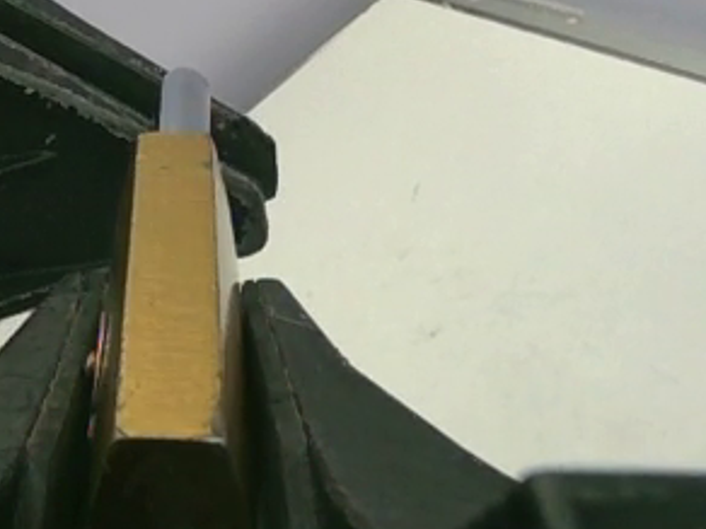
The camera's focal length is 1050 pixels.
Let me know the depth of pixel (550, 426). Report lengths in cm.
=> Roughly 63.5 cm
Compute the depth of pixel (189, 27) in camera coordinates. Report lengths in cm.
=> Roughly 87.8 cm
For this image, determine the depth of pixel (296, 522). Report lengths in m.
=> Roughly 0.085 m
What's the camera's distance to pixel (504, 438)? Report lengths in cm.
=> Roughly 63.6 cm
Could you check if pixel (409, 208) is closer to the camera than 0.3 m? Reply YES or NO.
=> NO
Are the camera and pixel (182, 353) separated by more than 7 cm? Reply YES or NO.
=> YES
